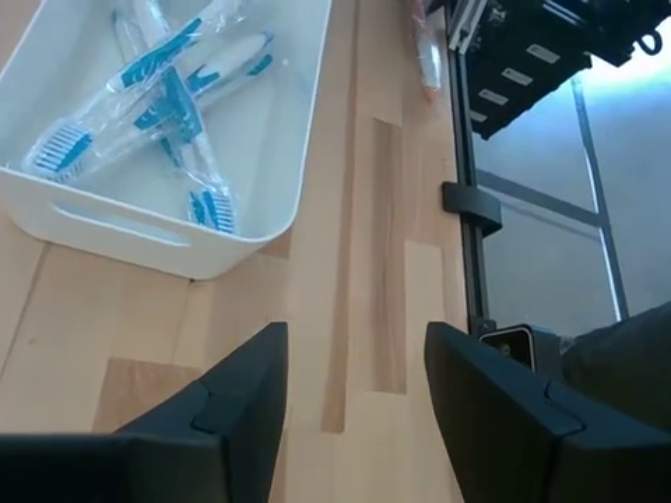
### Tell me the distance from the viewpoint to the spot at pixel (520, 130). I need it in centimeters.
193.7 cm

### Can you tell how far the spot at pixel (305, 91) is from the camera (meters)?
0.263 m

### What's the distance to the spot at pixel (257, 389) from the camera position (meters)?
0.070 m

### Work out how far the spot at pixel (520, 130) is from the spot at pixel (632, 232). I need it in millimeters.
696 mm

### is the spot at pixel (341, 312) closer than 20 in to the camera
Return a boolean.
true

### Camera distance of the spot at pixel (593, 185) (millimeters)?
2032 mm

